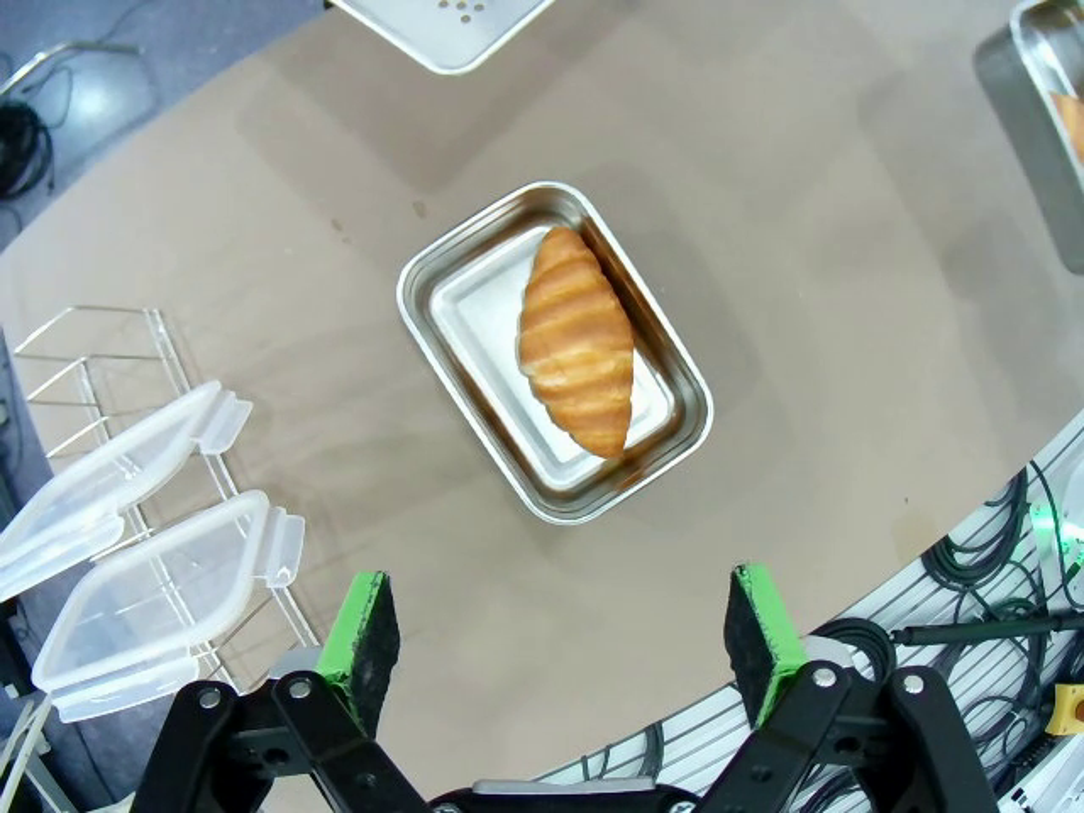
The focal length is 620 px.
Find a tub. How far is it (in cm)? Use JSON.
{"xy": [410, 293], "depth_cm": 36.5}
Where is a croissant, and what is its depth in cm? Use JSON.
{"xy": [576, 348], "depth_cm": 35.7}
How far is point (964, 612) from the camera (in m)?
0.571
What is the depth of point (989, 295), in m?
0.412
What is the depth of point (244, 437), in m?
0.398
